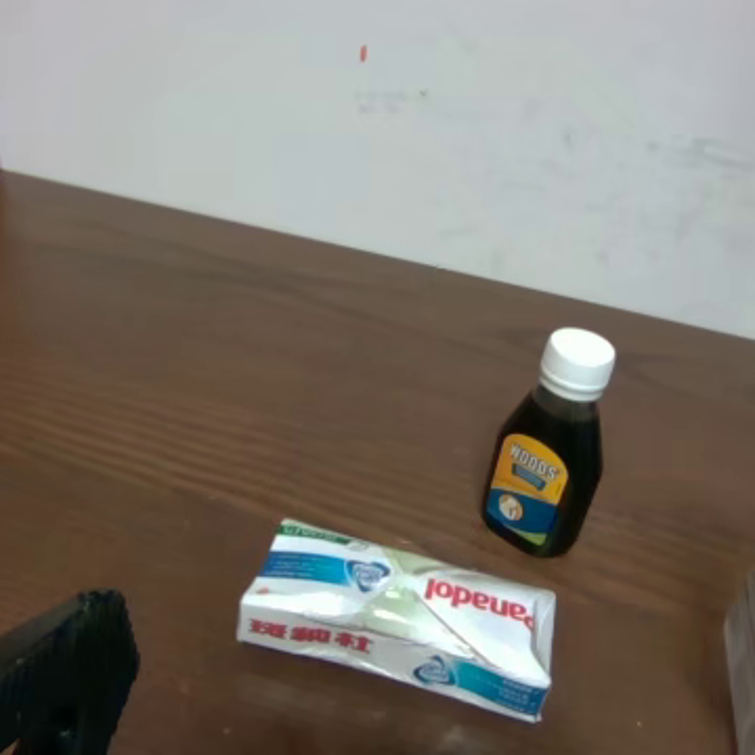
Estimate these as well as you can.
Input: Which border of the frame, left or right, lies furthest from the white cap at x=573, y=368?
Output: left
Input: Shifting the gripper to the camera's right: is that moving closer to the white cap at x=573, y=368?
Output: yes
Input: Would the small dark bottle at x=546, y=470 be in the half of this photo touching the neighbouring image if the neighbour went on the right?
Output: yes
